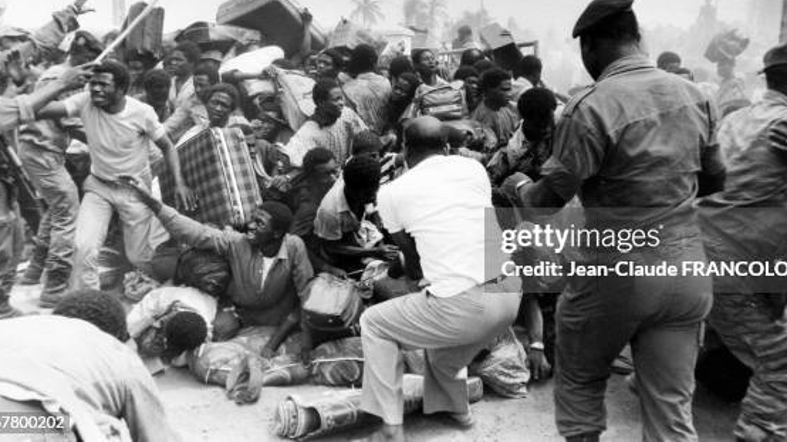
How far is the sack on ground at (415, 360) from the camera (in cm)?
388.3
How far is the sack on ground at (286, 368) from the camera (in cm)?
382.4
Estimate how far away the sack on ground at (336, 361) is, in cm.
381.6
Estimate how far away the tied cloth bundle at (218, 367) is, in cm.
382.0
